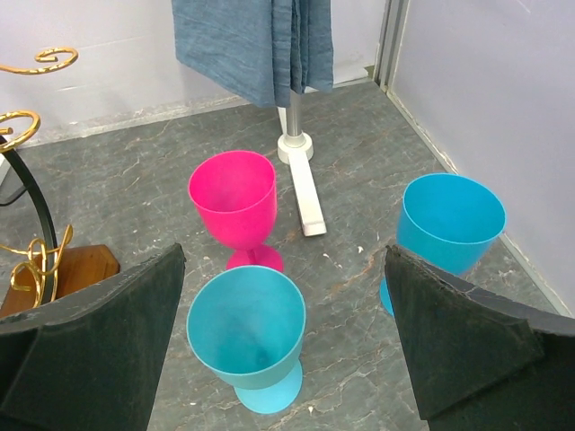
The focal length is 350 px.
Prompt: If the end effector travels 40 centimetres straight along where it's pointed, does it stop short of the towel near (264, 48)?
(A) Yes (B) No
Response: B

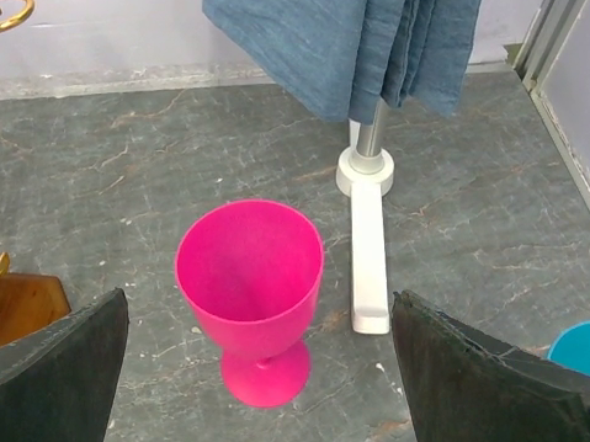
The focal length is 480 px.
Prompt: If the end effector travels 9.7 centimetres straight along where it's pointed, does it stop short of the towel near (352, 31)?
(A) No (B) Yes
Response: B

